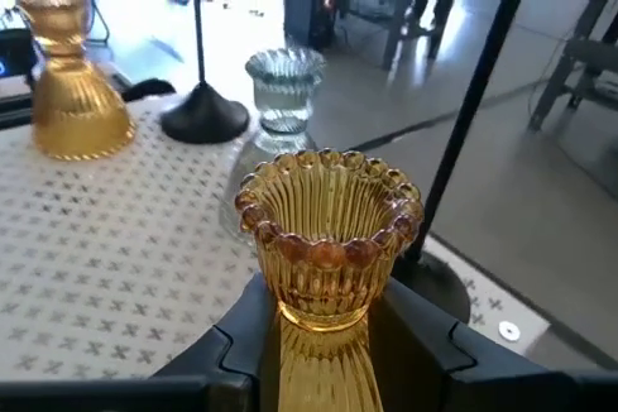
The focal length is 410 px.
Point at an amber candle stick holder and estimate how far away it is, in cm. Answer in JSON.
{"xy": [327, 206], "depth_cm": 10.3}
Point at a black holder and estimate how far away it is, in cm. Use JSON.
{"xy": [207, 120], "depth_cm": 30.0}
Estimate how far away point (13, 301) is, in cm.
18.8
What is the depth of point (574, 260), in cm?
169.2
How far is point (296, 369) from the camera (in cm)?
9.6
